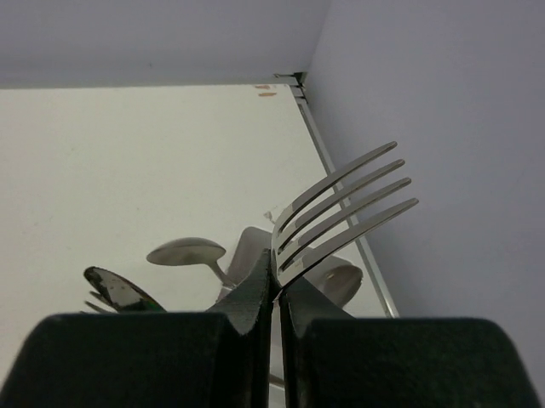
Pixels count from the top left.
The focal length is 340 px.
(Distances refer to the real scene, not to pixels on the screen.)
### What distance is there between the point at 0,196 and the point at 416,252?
0.482 m.

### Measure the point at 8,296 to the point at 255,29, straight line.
0.474 m.

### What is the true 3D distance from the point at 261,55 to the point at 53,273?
0.443 m.

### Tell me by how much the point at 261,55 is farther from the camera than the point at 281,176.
0.096 m.

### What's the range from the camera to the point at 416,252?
0.400 m.

